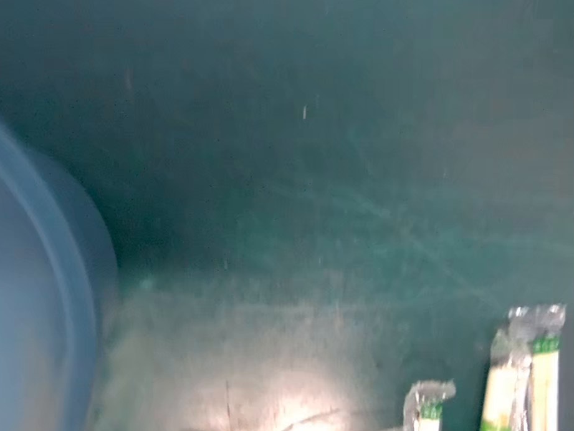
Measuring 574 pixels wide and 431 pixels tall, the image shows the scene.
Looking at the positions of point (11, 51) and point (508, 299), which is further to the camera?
point (508, 299)

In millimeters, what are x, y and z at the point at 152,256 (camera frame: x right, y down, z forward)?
(-47, 14, 146)

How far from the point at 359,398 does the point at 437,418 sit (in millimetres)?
35

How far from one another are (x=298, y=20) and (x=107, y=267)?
10.0 cm

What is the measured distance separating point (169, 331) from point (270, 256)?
0.148ft

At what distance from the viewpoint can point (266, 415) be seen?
15.7 centimetres

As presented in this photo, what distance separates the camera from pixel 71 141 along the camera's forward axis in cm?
13.9

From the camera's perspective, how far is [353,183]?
0.151 m

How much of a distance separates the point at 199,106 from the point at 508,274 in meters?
0.128

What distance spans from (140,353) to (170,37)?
0.101m

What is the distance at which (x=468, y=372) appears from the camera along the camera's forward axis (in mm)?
164

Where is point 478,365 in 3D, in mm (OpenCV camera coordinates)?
(78, 58, 164)

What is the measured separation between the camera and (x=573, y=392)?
17.0 cm

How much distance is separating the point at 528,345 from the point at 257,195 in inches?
4.85

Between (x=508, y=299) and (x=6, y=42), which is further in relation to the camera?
(x=508, y=299)

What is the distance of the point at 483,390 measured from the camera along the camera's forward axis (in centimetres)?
16.6

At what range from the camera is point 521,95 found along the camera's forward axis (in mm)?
154

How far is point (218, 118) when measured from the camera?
14.3 centimetres

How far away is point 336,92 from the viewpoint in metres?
0.147

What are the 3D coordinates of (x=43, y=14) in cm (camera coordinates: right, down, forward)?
(-7.4, -5.7, 13.5)

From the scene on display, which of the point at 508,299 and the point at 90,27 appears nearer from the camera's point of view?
the point at 90,27
